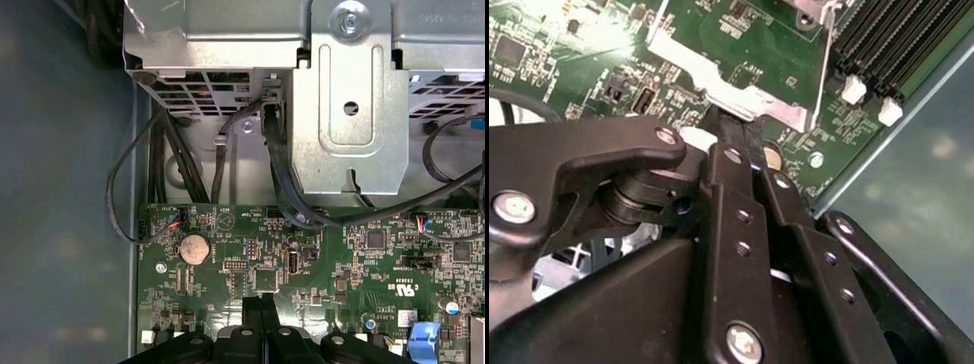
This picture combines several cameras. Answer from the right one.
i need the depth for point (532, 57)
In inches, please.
7.1 inches
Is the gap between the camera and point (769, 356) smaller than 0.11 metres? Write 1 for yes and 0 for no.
1
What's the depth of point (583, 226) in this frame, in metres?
0.101 metres
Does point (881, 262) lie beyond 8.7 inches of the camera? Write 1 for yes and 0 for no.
0
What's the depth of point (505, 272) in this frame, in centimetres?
6.7 centimetres
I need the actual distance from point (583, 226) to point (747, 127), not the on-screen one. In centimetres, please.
7.4 centimetres
